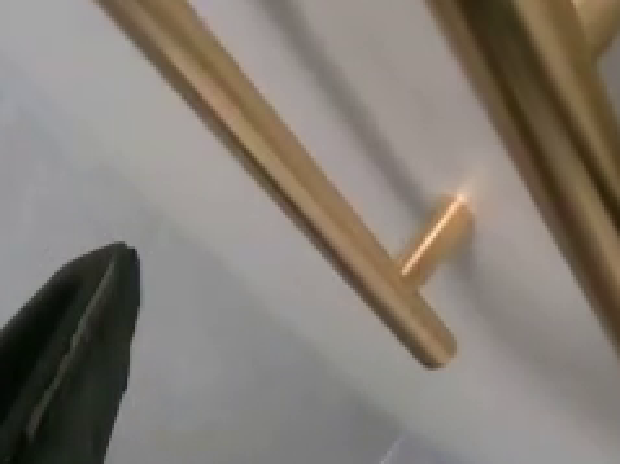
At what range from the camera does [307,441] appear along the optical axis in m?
0.782

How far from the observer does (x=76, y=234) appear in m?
0.582

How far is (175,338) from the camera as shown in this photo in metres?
0.658

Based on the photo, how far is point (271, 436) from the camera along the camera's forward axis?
0.753m

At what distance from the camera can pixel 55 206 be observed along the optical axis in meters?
0.569

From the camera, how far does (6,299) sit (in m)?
0.568

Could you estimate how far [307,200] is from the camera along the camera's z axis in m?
0.167

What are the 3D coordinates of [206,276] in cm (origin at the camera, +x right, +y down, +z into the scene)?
(-7.6, 3.4, 65.2)

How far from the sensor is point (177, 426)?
685 millimetres

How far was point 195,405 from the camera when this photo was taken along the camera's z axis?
27.21 inches
